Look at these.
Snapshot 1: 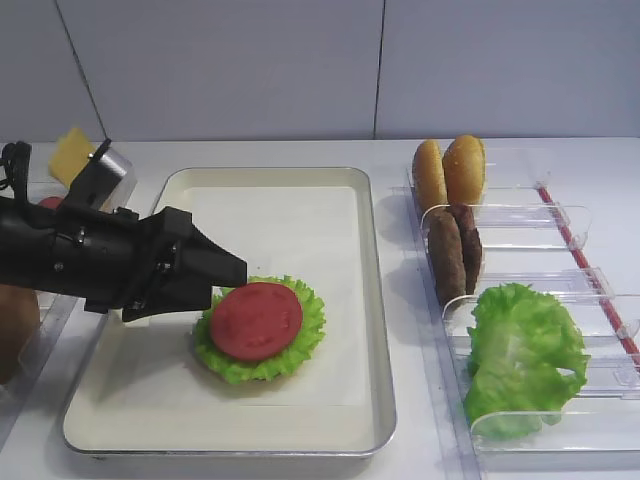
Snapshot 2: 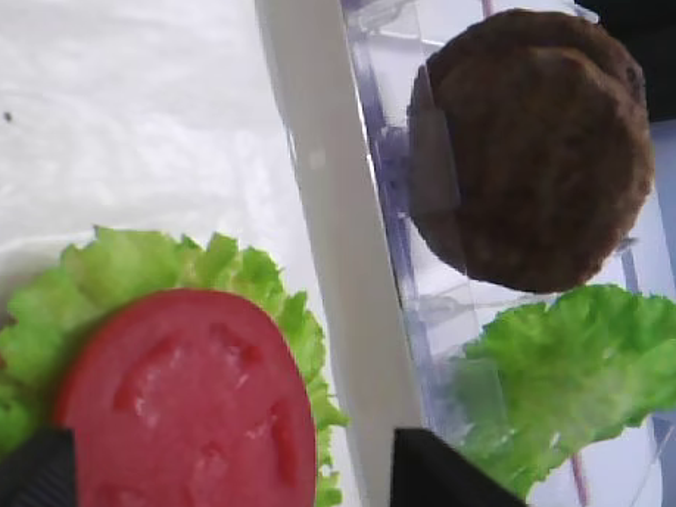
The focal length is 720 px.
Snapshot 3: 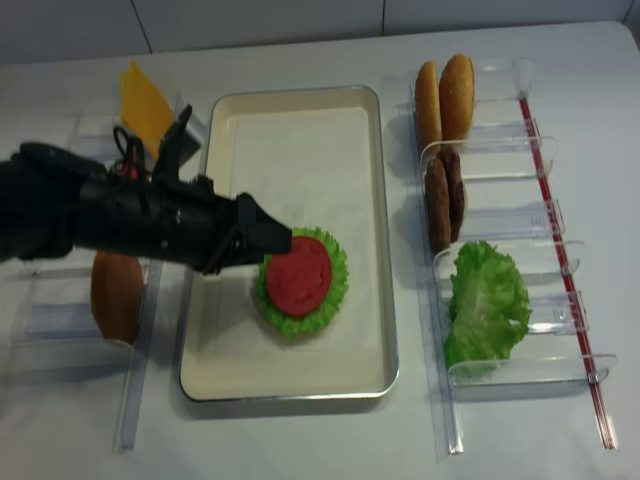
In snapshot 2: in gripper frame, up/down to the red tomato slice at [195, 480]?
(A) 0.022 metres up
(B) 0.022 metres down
B
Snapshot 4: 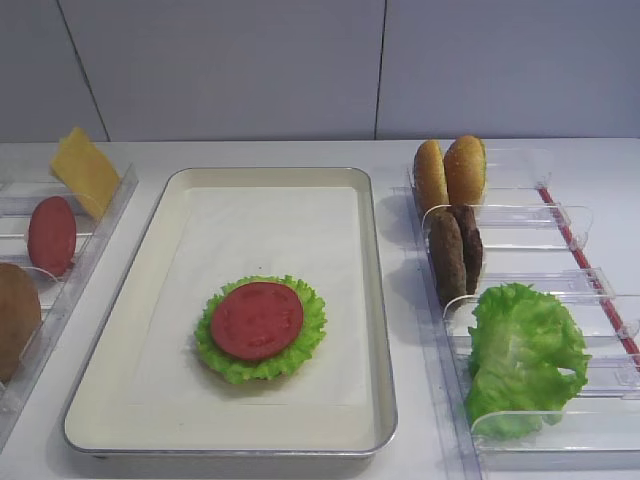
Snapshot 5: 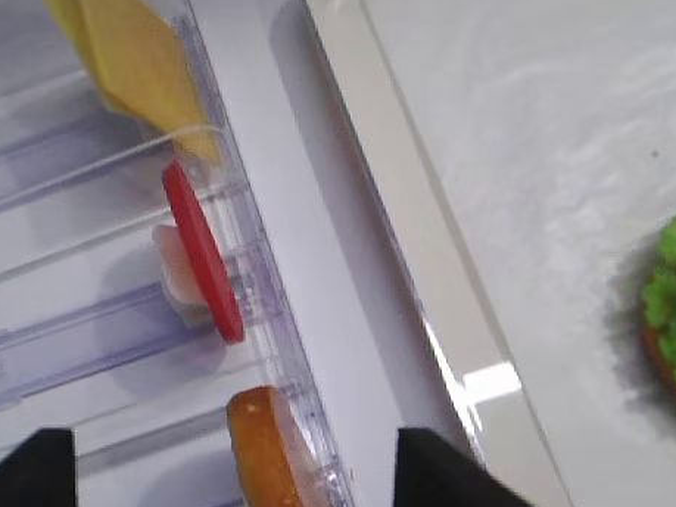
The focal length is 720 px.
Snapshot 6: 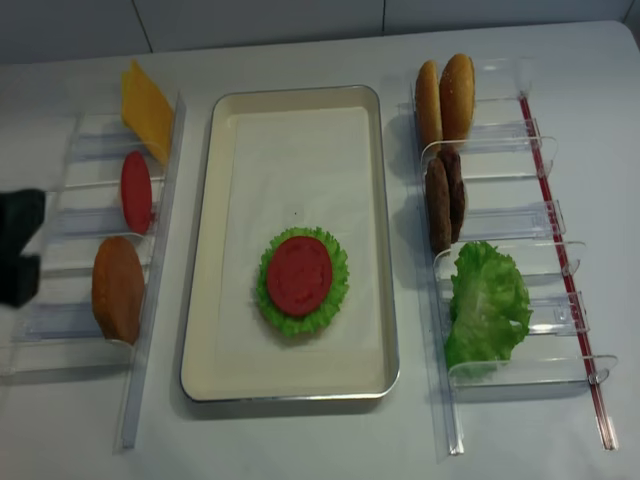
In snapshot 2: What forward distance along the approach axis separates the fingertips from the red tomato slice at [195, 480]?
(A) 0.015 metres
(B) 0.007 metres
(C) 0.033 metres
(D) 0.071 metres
C
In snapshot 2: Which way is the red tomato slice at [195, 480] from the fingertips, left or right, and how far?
0.009 metres to the left.
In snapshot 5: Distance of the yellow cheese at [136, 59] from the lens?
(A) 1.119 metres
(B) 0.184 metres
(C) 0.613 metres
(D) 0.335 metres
D
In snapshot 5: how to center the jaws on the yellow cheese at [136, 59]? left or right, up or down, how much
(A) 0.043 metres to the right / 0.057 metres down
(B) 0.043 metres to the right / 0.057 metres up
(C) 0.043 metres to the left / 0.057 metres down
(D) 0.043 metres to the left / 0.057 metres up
D
